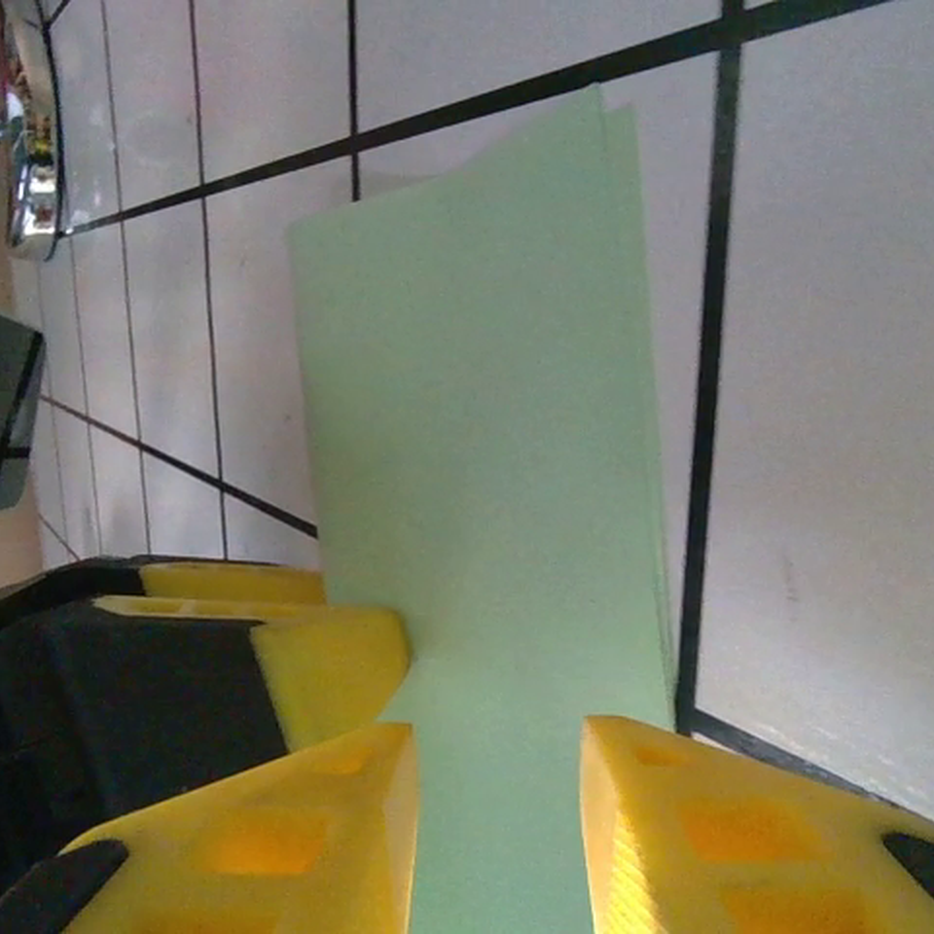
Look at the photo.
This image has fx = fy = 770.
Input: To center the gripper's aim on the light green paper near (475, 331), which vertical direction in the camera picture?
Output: Camera frame says up.
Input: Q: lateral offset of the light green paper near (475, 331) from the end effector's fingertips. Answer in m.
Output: Maybe 0.003 m to the left.
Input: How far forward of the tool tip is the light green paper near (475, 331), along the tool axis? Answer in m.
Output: 0.080 m ahead.
